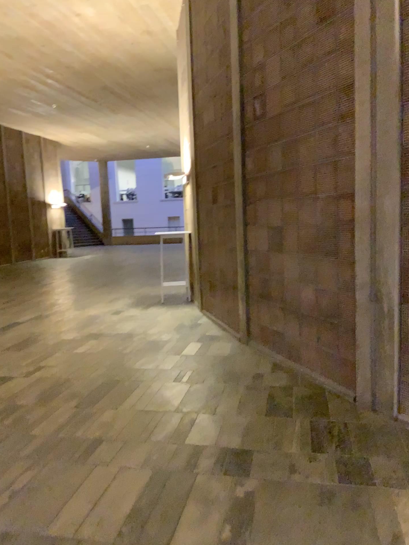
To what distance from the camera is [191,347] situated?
496 cm

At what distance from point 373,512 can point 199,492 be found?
849mm

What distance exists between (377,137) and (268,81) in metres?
1.62

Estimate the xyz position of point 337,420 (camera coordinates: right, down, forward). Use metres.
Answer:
(0.90, 1.01, 3.13)

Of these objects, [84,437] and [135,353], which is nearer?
[84,437]

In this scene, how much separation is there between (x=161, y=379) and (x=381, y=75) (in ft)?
9.53

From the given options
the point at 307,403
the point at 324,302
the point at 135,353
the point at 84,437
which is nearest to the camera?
the point at 84,437

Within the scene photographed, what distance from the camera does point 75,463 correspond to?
8.94 ft

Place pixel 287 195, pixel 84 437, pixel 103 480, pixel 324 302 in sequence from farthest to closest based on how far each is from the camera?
1. pixel 287 195
2. pixel 324 302
3. pixel 84 437
4. pixel 103 480

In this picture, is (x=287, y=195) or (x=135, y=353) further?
(x=135, y=353)

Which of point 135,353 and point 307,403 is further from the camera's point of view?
point 135,353

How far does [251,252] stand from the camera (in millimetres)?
4933

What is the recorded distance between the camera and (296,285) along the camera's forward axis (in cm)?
411

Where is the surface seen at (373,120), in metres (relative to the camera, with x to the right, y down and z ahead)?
(1.12, -1.01, 3.02)

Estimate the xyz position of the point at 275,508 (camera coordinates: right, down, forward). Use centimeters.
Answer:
(34, 115, 224)

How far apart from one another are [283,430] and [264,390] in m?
0.72

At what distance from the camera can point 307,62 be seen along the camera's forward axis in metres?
3.66

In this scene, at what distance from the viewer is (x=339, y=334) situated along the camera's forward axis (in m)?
3.58

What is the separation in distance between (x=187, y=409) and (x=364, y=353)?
135cm

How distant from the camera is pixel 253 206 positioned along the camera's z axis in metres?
4.78

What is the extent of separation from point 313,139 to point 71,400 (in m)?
2.86

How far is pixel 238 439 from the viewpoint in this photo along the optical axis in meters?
2.92

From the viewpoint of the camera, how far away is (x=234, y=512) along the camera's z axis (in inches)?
87.4
